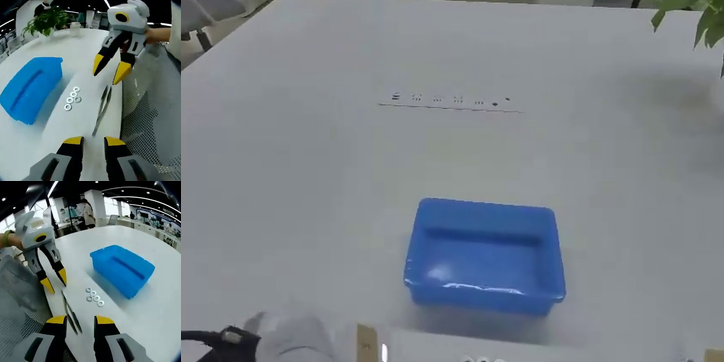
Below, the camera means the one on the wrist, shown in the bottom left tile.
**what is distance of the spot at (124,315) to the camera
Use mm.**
141 mm or so.

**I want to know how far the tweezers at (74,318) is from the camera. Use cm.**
The tweezers at (74,318) sits about 14.4 cm away.

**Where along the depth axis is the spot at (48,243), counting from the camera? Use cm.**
Roughly 16.6 cm.

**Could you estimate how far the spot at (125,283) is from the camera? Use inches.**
That's 6.1 in.

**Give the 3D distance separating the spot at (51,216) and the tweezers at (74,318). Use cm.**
I get 95.6 cm.

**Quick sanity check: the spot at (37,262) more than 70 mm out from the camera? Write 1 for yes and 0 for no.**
1

